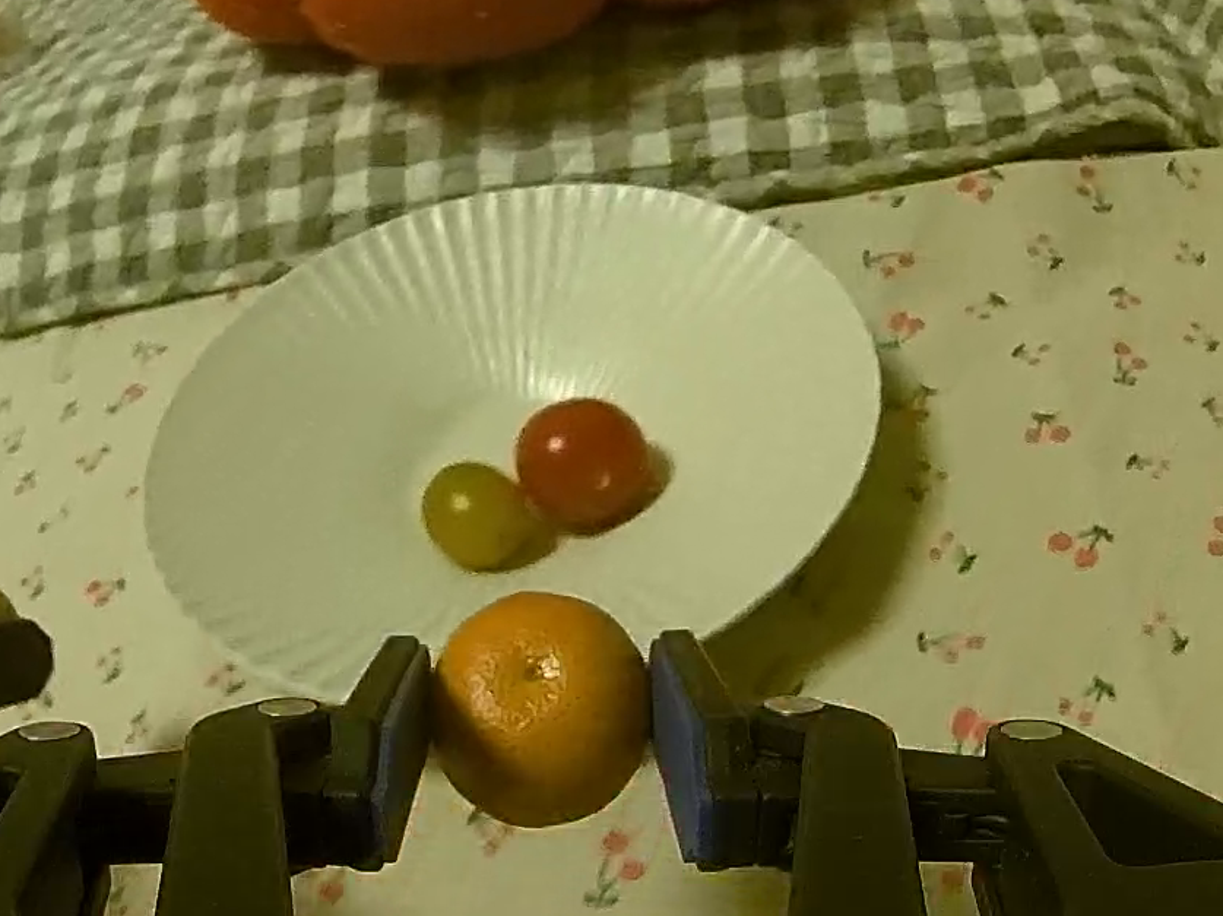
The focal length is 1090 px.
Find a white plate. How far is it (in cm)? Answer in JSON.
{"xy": [408, 354], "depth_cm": 36.0}
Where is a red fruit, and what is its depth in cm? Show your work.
Pixel: (586, 466)
Endpoints: (554, 405), (613, 523)
Size in pixels = sqrt((613 - 554)**2 + (523 - 405)**2) = 132 px
Actual size ~ 3.6 cm
Depth = focal length * actual size / size in pixels = 1090 * 3.6 / 132 = 29.7 cm
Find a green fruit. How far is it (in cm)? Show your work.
Pixel: (472, 512)
Endpoints: (441, 471), (513, 563)
Size in pixels = sqrt((513 - 441)**2 + (563 - 471)**2) = 117 px
Actual size ~ 3.2 cm
Depth = focal length * actual size / size in pixels = 1090 * 3.2 / 117 = 29.8 cm
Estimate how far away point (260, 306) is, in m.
0.360
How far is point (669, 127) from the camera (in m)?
0.409
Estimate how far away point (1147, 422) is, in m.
0.284
